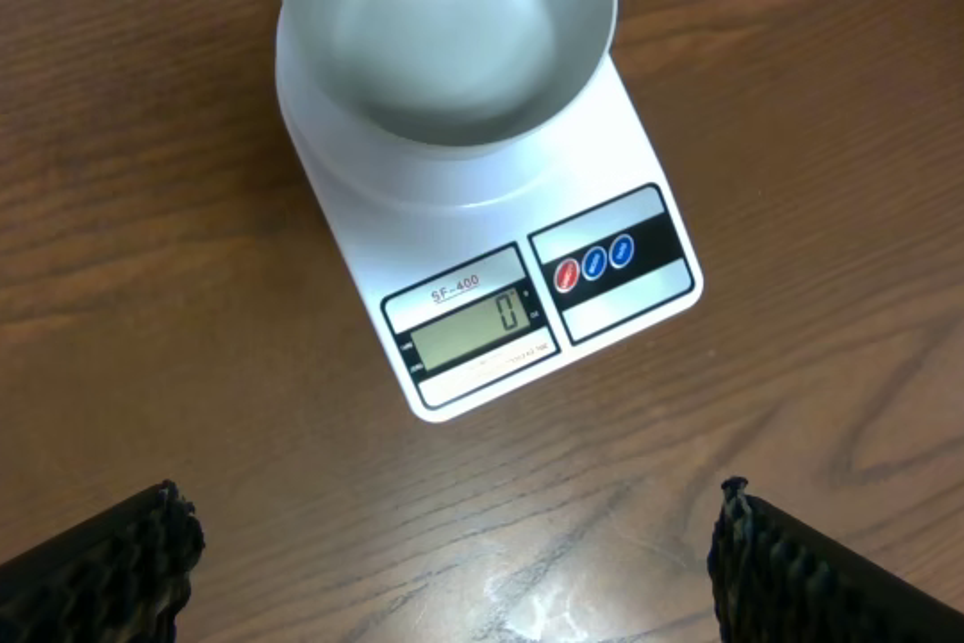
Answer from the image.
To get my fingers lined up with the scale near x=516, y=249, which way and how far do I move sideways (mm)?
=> 26 right
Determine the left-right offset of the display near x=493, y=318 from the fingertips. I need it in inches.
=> 0.6 right
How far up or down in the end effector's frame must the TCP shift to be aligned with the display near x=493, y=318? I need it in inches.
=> 1.7 down
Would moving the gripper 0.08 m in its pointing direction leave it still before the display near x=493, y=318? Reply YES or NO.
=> YES.
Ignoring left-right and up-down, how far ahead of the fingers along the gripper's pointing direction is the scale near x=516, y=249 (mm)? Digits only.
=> 181
